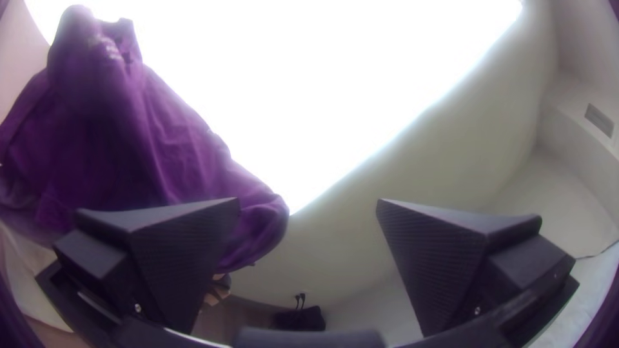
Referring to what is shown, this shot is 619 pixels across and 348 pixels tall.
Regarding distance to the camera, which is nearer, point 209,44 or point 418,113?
point 209,44

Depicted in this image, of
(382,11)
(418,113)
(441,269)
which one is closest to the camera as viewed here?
(441,269)

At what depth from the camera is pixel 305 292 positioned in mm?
1050

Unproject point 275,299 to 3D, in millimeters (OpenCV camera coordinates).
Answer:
(-205, 885, 1062)

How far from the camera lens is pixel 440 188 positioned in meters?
0.770

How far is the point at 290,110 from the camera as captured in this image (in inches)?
20.22

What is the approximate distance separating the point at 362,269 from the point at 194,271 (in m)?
1.155

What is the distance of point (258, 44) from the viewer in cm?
42.1

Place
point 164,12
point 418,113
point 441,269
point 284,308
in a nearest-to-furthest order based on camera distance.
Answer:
point 441,269 < point 164,12 < point 418,113 < point 284,308

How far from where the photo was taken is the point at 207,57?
41.0 centimetres

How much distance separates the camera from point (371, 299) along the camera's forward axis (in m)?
1.138

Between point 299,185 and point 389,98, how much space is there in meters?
0.350

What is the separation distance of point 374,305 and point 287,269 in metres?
0.717

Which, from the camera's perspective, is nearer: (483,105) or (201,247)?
(201,247)

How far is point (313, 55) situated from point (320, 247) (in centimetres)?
71.0

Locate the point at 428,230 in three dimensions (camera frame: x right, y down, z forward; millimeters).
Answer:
(40, 28, 63)

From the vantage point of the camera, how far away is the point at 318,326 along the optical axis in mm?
1122

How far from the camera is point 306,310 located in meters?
1.201

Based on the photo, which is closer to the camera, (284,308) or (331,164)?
(331,164)

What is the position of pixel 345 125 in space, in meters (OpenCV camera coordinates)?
(0.090, -0.058, 0.561)

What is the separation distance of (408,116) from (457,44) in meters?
0.276

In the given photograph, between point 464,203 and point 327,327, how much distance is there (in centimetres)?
121.9

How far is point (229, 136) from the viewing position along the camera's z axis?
51.7 centimetres
